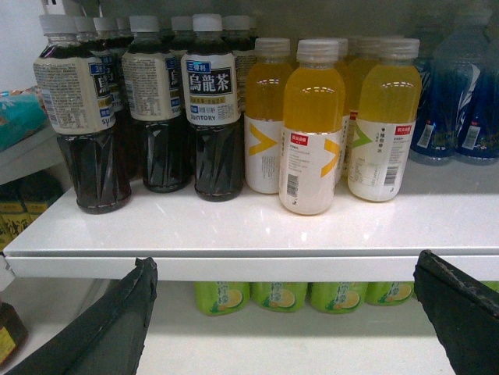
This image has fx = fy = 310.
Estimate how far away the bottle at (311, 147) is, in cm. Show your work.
Real size ≈ 18.2 cm
Opposite edges: (307, 214), (318, 39)
Size in pixels = √((318 - 307)² + (214 - 39)²) = 175 px
Distance from the camera = focal length × real size / size in pixels = 310 × 18.2 / 175 = 32.2 cm
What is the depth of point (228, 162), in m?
0.375
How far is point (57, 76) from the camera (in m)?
0.292
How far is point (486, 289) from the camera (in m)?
0.077
